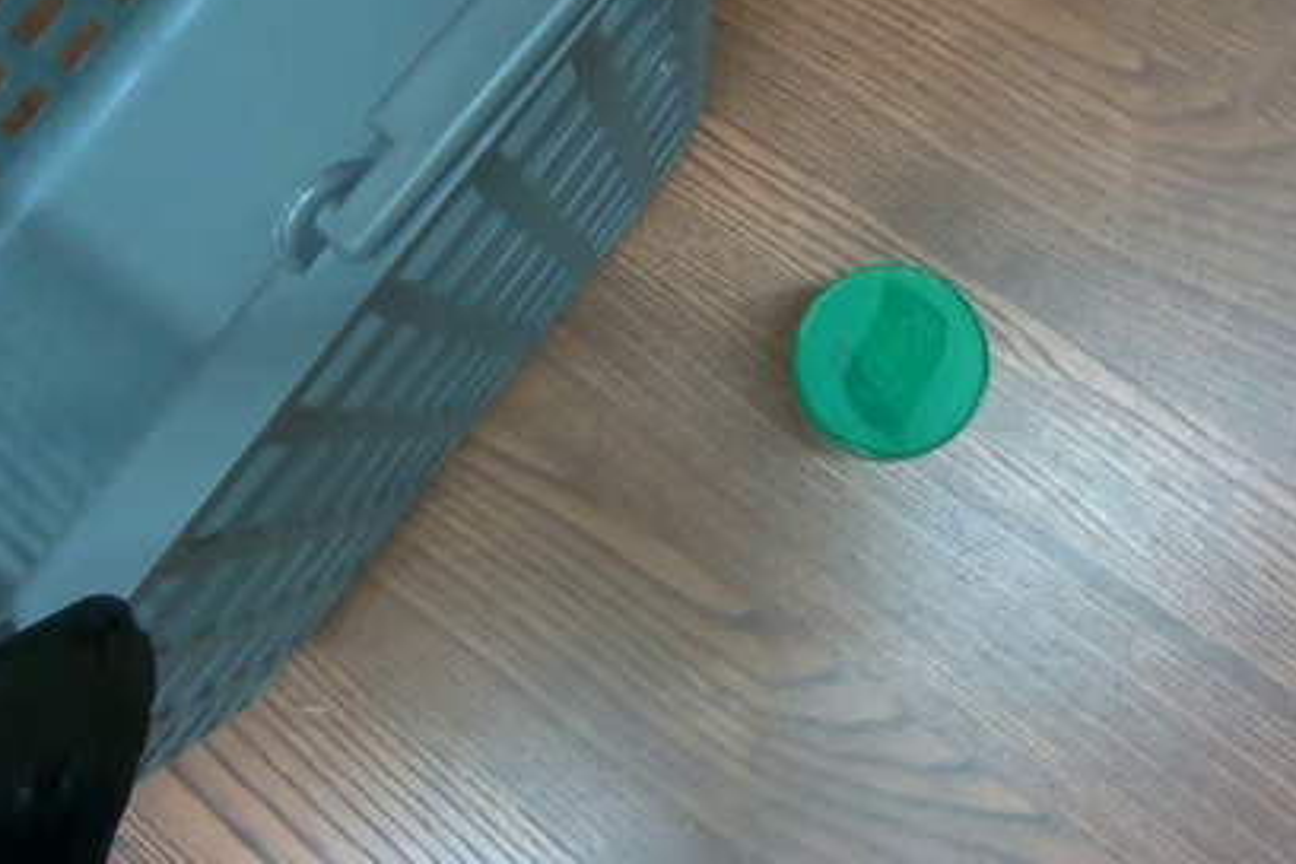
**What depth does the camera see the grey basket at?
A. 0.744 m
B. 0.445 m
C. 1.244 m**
B.

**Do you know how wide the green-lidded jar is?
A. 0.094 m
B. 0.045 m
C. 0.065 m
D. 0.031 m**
C.

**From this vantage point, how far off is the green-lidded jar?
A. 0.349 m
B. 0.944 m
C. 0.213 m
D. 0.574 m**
A.

